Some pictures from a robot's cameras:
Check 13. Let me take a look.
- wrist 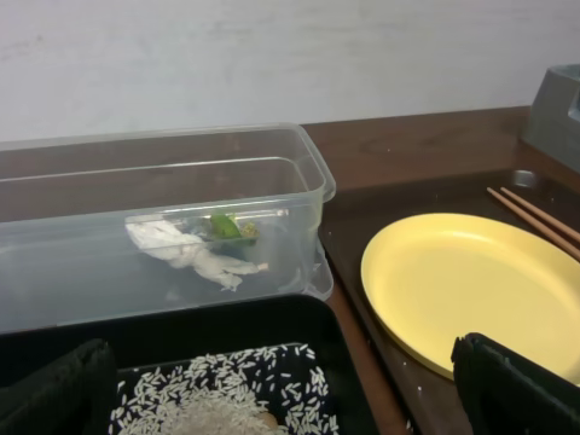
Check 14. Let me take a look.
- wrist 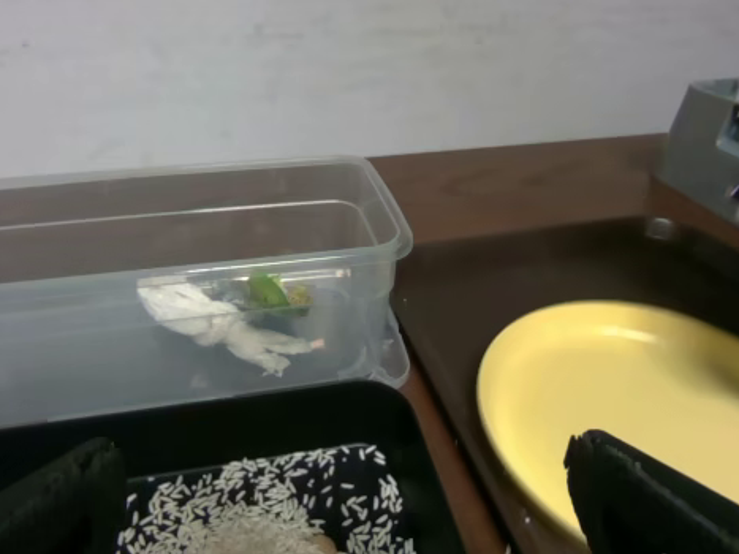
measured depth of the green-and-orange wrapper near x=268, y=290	25.9 cm.
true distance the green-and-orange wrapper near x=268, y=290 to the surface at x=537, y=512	17.1 cm.
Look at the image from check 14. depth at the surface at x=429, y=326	36.7 cm.
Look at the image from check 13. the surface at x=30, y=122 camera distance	52.5 cm.
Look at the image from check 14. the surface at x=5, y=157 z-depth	51.2 cm.
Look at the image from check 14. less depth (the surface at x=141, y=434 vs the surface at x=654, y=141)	The surface at x=141, y=434.
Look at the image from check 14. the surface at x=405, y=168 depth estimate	59.9 cm.
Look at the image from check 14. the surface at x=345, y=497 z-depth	25.5 cm.
